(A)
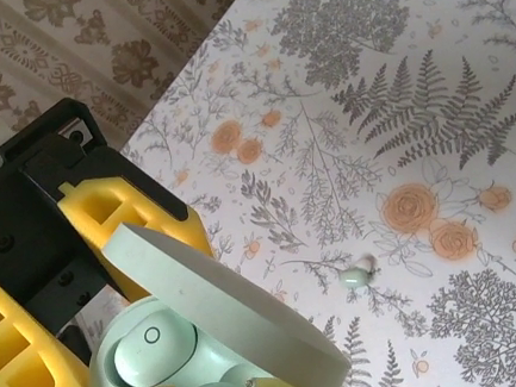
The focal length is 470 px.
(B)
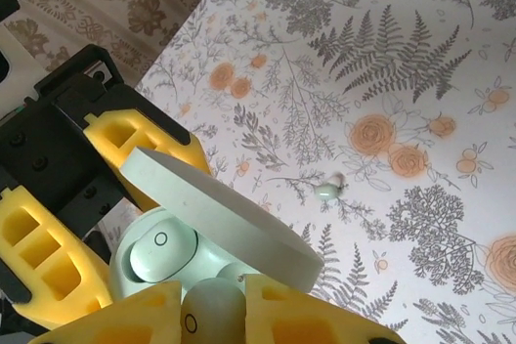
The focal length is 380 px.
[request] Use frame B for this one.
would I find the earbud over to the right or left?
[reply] Left.
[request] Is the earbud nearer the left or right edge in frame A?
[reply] Left.
